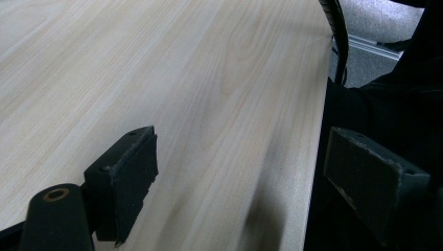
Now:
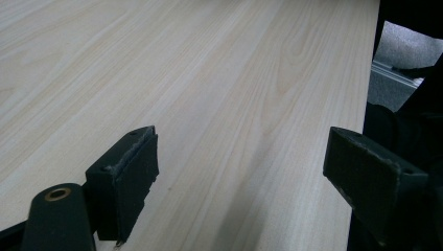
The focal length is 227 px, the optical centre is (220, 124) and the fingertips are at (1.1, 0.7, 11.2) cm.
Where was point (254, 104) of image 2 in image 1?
[193, 111]
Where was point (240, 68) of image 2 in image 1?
[179, 71]
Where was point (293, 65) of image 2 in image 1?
[240, 61]
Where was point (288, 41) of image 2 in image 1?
[236, 34]
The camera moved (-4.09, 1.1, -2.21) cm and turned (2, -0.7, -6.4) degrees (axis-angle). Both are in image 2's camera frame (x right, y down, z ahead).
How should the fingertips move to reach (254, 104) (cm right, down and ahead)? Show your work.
Match in image 1: (193, 111)
Lens distortion: small
With the camera's turn undone = (193, 111) rotated by (-2, 0.7, 6.4) degrees = (197, 116)
Shift in x = 197 - 254 = -57 px
Pixels from centre = 197 - 220 = -23 px
Depth = (focal length * move right - pixels from centre * move ahead) / shift = (227 * (-4.09) - (-23) * (-2.21)) / (-57) = (-928.43 - 50.83) / (-57) = -979.26 / (-57) = 17.2 cm
Right of the camera = (x - centre x) * depth / focal length = (254 - 220) * 17.2 / 227 = 2.6 cm
Down from the camera = (y - centre y) * depth / focal length = (104 - 124) * 17.2 / 227 = -1.5 cm
Offset = (right, down, depth) - fingertips = (2.6, -1.5, 17.2) - (1.1, 0.7, 11.2) = (1.5, -2.2, 6.0) cm
Between the fingers? no
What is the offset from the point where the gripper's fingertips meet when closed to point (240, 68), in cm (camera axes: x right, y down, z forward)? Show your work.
Match in image 1: (179, 71)
Lens distortion: small
With the camera's turn undone = (179, 71) rotated by (-2, 0.7, 6.4) degrees = (188, 75)
Shift in x = 188 - 240 = -52 px
Pixels from centre = 188 - 220 = -32 px
Depth = (focal length * move right - pixels from centre * move ahead) / shift = (227 * (-4.09) - (-32) * (-2.21)) / (-52) = (-928.43 - 70.72) / (-52) = -999.15 / (-52) = 19.2 cm
Right of the camera = (x - centre x) * depth / focal length = (240 - 220) * 19.2 / 227 = 1.7 cm
Down from the camera = (y - centre y) * depth / focal length = (68 - 124) * 19.2 / 227 = -4.7 cm
Offset = (right, down, depth) - fingertips = (1.7, -4.7, 19.2) - (1.1, 0.7, 11.2) = (0.6, -5.4, 8.0) cm
Between the fingers? no
